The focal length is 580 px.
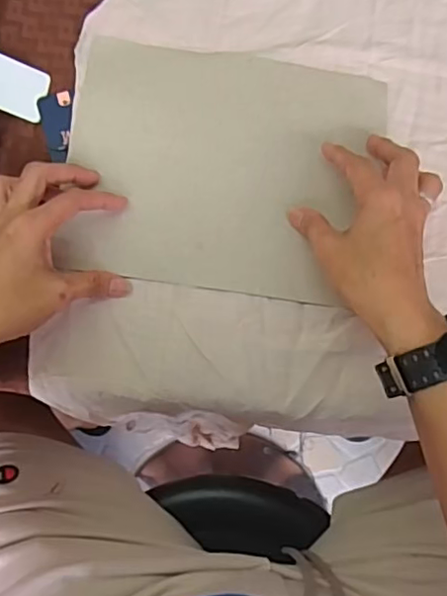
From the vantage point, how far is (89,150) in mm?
460

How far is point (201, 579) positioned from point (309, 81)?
16.13 inches

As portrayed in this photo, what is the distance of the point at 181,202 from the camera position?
0.45 m

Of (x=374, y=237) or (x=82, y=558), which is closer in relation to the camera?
(x=374, y=237)

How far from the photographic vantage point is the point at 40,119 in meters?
0.47

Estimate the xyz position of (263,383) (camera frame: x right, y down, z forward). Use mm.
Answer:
(30, 63, 433)

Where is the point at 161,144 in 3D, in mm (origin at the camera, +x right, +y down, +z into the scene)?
(-50, -124, 456)

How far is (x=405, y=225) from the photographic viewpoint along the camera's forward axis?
1.232 feet

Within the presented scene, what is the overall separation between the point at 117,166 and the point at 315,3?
0.758ft

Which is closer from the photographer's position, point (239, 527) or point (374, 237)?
point (374, 237)

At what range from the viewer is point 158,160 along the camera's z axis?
0.45m

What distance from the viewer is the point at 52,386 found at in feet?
1.42

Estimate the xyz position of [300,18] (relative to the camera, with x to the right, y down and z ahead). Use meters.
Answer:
(0.067, -0.246, 0.490)

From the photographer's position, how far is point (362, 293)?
368 millimetres

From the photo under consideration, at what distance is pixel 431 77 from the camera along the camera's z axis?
483 mm

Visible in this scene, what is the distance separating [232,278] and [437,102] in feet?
0.77

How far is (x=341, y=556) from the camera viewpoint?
1.728 ft

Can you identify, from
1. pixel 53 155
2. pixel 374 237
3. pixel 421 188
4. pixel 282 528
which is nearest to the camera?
pixel 374 237

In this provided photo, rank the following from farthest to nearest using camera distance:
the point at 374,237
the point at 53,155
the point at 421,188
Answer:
the point at 53,155
the point at 421,188
the point at 374,237

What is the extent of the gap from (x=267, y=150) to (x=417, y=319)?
192 mm

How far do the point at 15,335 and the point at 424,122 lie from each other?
0.36m

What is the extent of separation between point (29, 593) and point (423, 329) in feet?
1.16
